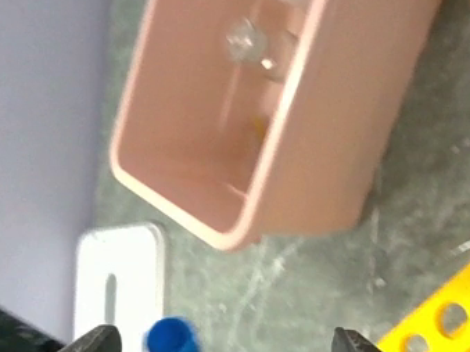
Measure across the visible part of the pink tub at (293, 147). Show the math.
True span ~ 23.2 cm
Opposite edges: (139, 40), (398, 108)
Span in pixels = sqrt((398 - 139)**2 + (108 - 40)**2) = 268 px
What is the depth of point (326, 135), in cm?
43.1
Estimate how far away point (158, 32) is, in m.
0.528
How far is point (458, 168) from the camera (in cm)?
45.2
